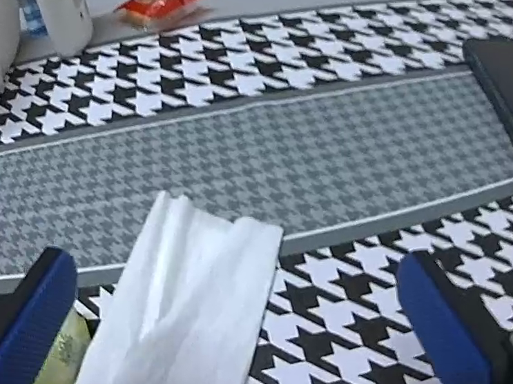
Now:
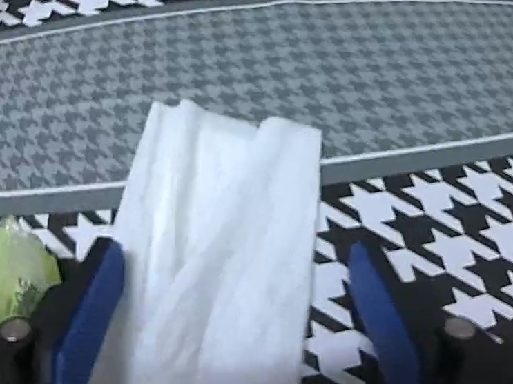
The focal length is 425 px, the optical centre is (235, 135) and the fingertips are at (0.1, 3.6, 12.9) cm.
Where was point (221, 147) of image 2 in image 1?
[203, 237]
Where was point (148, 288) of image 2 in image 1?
[136, 332]
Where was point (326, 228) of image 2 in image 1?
[283, 288]
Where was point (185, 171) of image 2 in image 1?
[174, 251]
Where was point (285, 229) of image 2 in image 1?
[244, 294]
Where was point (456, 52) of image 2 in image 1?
[402, 132]
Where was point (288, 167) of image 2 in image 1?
[251, 251]
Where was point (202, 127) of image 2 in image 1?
[188, 218]
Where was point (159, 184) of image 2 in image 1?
[153, 259]
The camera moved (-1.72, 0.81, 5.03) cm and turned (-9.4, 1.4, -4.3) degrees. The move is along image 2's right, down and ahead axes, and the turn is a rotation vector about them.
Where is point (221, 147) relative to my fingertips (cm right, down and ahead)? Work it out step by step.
Same point in image 1: (203, 237)
Lens distortion: small
With the camera's turn undone = (203, 237) rotated by (9.4, -1.4, 4.3) degrees = (189, 163)
Parallax in x = 189 - 221 = -32 px
Pixels from centre = 189 - 235 = -46 px
Depth = (focal length * move right - pixels from centre * move ahead) / parallax = (425 * (-1.72) - (-46) * 5.03) / (-32) = (-731 - (-231.38)) / (-32) = -499.62 / (-32) = 15.6 cm
Right of the camera = (x - centre x) * depth / focal length = (221 - 235) * 15.6 / 425 = -0.5 cm
Down from the camera = (y - centre y) * depth / focal length = (147 - 135) * 15.6 / 425 = 0.4 cm
Offset = (right, down, depth) - fingertips = (-0.5, 0.4, 15.6) - (0.1, 3.6, 12.9) = (-0.6, -3.2, 2.7) cm
Is that point where the fingertips would close? no
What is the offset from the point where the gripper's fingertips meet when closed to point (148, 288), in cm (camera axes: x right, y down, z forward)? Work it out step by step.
Same point in image 1: (136, 332)
Lens distortion: too large to triangulate
Estimated depth: about 12.1 cm
Right of the camera: about -2.7 cm
Down from the camera: about 4.6 cm
Offset = (right, down, depth) - fingertips = (-2.7, 4.6, 12.1) - (0.1, 3.6, 12.9) = (-2.8, 1.0, -0.8) cm
Is that point where the fingertips would close? maybe
